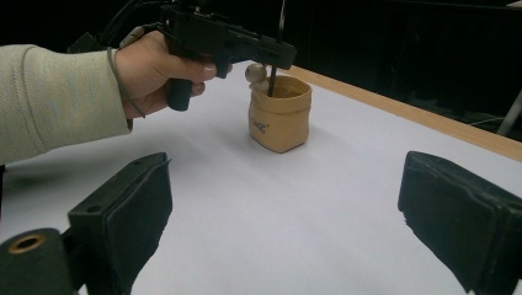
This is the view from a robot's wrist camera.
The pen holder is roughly 0.075 m across.
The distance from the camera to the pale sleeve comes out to 0.248 m.
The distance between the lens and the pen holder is 0.312 m.
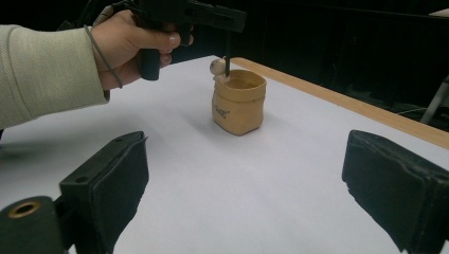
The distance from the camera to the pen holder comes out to 0.308 m.
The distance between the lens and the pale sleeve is 0.248 m.
